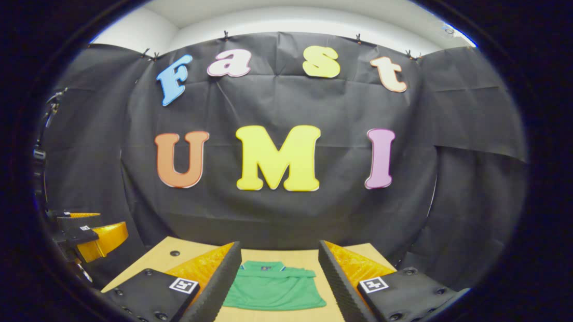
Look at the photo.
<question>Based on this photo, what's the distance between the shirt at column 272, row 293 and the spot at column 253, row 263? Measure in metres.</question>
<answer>0.201 metres</answer>
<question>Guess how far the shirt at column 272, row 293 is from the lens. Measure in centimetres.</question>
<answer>Roughly 38.9 centimetres from the viewpoint.</answer>
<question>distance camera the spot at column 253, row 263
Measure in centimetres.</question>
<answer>It's 56.5 centimetres away.</answer>
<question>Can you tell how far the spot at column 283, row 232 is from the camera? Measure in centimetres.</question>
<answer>It's roughly 69.4 centimetres from the lens.</answer>
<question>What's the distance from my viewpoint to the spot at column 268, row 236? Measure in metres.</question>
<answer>Around 0.692 metres.</answer>
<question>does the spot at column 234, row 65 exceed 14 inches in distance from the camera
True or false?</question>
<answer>True.</answer>
